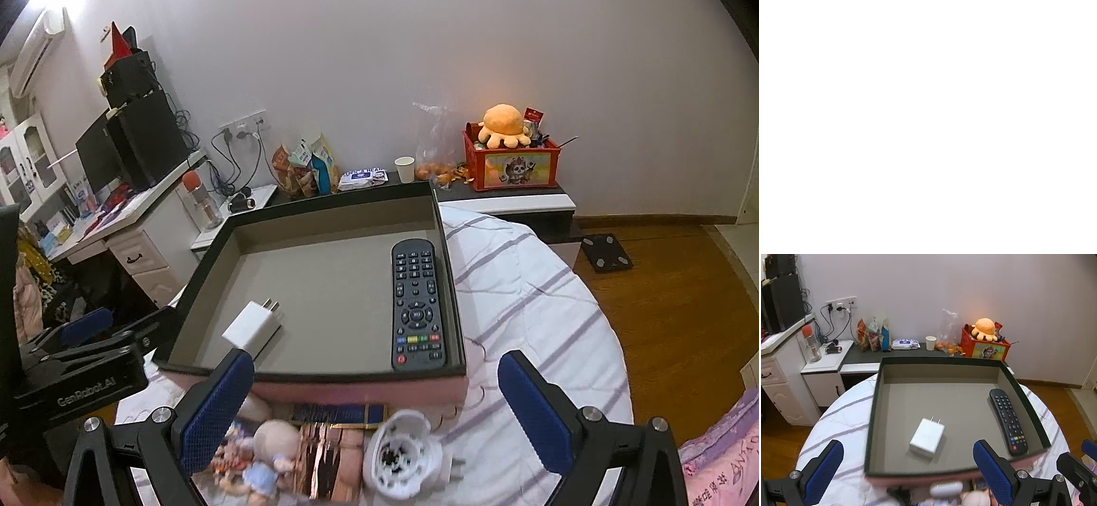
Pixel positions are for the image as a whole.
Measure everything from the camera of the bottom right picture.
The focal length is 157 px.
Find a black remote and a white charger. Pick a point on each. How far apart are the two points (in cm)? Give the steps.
Black remote: at (1008, 422), depth ~ 24.6 cm
White charger: at (927, 438), depth ~ 22.1 cm
Gap across the image ~ 16.1 cm
Depth gap = 24.6 - 22.1 = 2.5 cm
Distance = sqrt(gap across the image**2 + depth gap**2) = sqrt(16.1**2 + 2.5**2) = 16.3 cm
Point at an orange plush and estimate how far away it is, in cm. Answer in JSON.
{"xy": [984, 328], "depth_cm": 87.2}
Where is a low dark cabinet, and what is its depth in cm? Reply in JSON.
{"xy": [860, 353], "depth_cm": 104.5}
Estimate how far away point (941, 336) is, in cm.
104.1
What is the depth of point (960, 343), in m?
1.12
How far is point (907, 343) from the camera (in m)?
1.08
